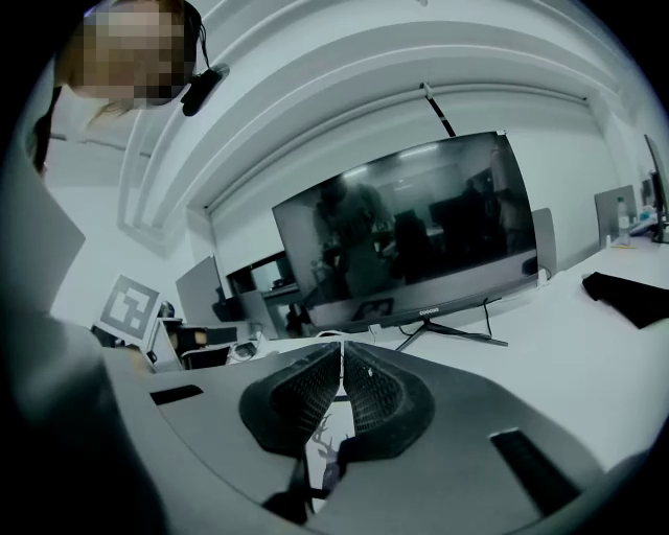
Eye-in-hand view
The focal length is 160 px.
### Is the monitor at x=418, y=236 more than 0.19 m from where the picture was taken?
yep

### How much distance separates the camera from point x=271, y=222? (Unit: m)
0.897

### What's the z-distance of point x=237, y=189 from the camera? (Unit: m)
0.951

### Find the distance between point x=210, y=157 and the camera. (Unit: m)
0.759

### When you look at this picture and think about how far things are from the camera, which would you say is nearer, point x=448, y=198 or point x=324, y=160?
point x=448, y=198

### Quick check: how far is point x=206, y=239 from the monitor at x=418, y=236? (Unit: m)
1.445

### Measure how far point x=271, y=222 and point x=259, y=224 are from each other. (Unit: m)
0.099

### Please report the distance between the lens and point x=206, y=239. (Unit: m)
1.033

